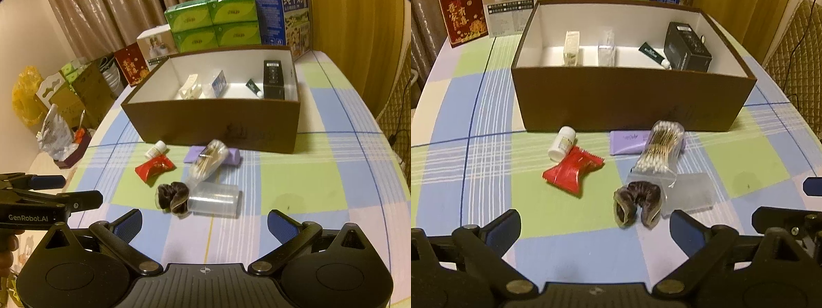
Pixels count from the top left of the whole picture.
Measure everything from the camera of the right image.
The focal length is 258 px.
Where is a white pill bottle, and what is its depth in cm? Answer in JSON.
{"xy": [561, 142], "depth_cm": 34.8}
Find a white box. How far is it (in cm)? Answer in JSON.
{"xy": [507, 3], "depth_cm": 49.3}
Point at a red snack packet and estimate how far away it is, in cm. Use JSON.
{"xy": [573, 168], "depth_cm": 32.0}
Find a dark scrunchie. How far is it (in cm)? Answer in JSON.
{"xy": [636, 202], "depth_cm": 29.3}
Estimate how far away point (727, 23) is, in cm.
79.5
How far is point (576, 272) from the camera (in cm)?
26.5
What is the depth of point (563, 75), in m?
0.30
